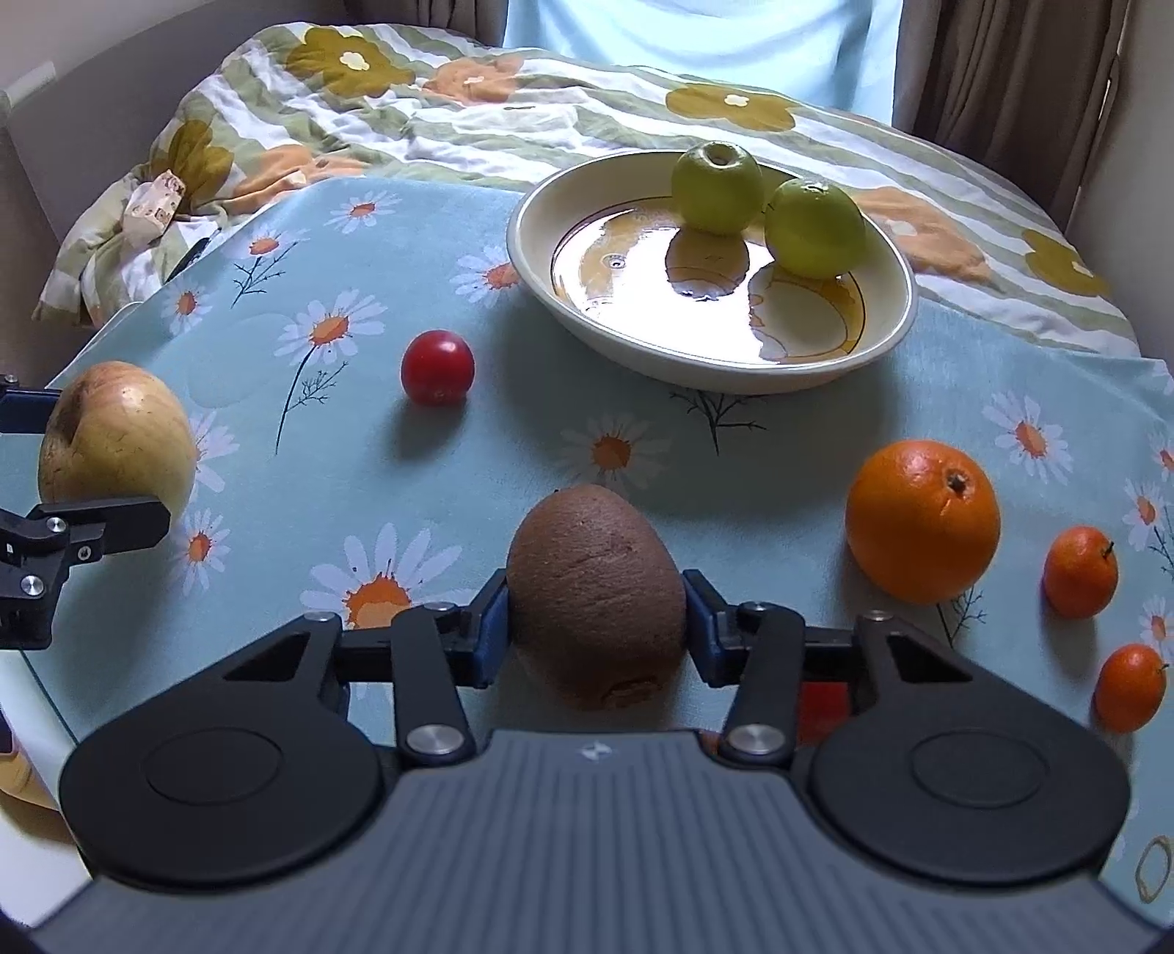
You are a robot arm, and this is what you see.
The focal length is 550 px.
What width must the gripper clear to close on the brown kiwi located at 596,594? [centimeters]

The width across the brown kiwi located at 596,594 works out to 3.9 cm.

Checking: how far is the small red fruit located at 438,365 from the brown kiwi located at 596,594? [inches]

The distance separating the small red fruit located at 438,365 and the brown kiwi located at 596,594 is roughly 5.0 in.

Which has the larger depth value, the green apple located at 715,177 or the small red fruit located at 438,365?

Out of the green apple located at 715,177 and the small red fruit located at 438,365, the one further from the camera is the green apple.

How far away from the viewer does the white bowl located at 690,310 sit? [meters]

The white bowl located at 690,310 sits 0.245 m from the camera.

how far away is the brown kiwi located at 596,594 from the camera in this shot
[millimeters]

From the lens, the brown kiwi located at 596,594 is about 113 mm away.

